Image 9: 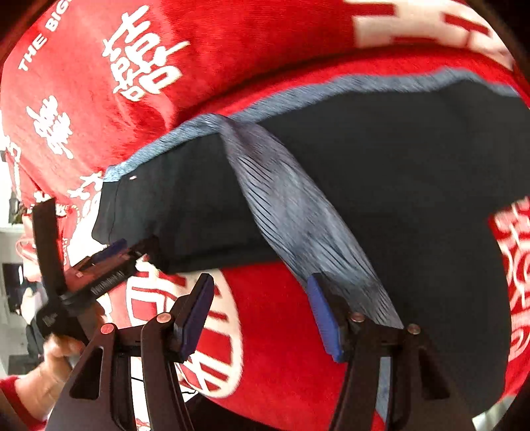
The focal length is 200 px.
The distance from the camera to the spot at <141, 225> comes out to two hundred seventy-one millimetres.
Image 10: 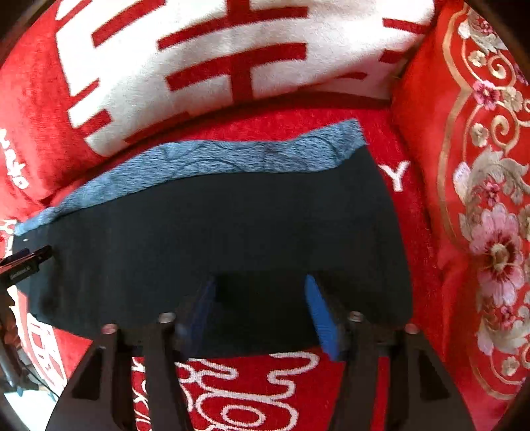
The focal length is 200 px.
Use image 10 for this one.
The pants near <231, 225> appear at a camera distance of one hundred thirty-eight millimetres.
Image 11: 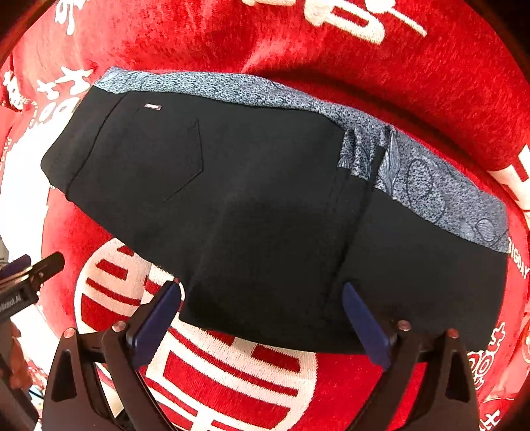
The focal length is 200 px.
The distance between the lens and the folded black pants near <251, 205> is one hundred twenty-four millimetres.
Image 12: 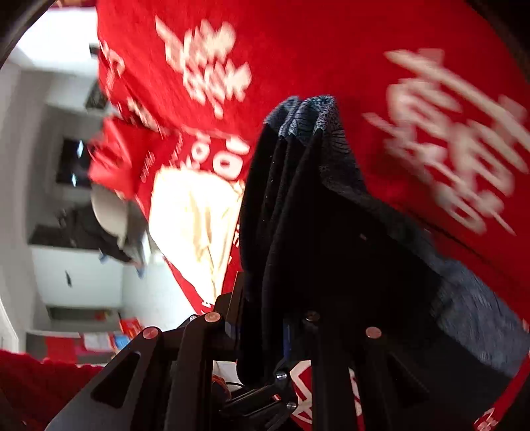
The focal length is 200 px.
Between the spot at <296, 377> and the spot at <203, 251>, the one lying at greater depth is the spot at <203, 251>.
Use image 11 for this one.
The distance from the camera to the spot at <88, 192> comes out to one hundred thirty-five millimetres.
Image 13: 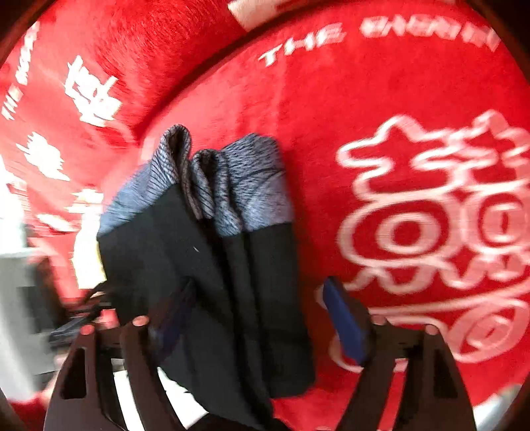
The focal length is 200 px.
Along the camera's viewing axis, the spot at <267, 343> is one hundred millimetres out.
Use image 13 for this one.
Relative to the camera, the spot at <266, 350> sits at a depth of ninety-nine millimetres.
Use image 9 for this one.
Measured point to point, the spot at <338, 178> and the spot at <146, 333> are one hundred sixty-one millimetres apart.
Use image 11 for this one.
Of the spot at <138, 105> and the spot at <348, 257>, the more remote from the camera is the spot at <138, 105>.
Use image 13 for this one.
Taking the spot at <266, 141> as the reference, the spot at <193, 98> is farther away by one hundred twenty-one millimetres.
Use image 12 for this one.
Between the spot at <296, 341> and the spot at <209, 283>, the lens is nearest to the spot at <296, 341>.
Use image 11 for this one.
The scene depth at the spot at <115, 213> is one hundred thirty-three millimetres.
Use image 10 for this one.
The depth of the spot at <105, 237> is one hundred fifty-five millimetres.
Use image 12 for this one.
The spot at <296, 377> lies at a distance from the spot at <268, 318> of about two hundred eighty-one millimetres.
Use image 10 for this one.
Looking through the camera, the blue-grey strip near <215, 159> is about one hundred fifty-five millimetres away.
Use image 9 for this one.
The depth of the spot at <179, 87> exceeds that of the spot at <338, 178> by sixty millimetres.
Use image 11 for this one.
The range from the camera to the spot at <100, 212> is one hundred thirty-five millimetres.
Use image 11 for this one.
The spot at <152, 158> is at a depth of one hundred thirty-seven millimetres.
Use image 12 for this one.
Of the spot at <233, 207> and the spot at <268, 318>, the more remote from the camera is the spot at <233, 207>.
